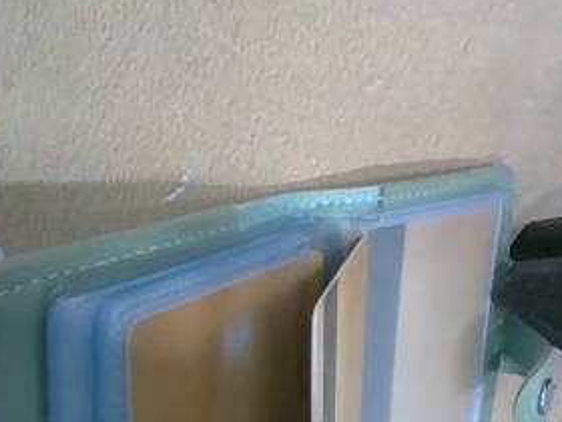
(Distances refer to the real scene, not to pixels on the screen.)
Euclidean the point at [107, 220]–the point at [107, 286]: 1.7 centimeters
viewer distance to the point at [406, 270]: 20.2 centimeters
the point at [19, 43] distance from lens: 13.5 centimeters
